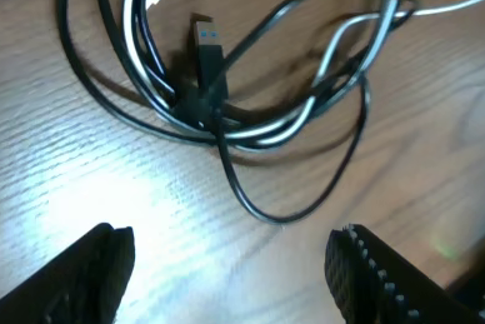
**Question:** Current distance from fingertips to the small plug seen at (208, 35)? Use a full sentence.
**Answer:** The small plug seen at (208, 35) is located 13.1 centimetres from the end effector's fingertips.

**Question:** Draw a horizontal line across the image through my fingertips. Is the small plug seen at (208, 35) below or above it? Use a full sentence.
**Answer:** The small plug seen at (208, 35) appears above the fingertips in the image.

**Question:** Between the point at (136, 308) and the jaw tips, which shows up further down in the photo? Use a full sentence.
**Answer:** The point at (136, 308) is further down in the photo.

